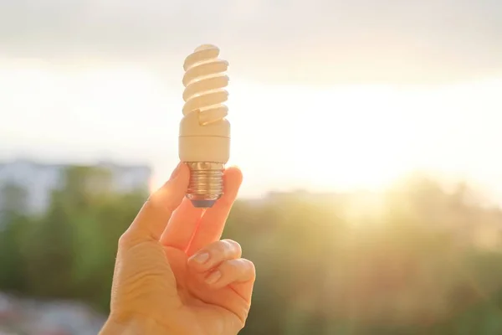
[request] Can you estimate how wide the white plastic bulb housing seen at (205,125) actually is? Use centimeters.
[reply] 3.0 centimeters.
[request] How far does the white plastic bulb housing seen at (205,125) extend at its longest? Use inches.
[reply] 4.0 inches.
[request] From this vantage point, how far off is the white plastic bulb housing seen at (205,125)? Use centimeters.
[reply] 50.8 centimeters.
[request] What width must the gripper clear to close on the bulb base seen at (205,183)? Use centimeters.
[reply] 2.9 centimeters.
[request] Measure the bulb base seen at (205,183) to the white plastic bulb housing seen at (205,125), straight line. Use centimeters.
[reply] 3.7 centimeters.
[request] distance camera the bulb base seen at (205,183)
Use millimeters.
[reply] 511 millimeters.
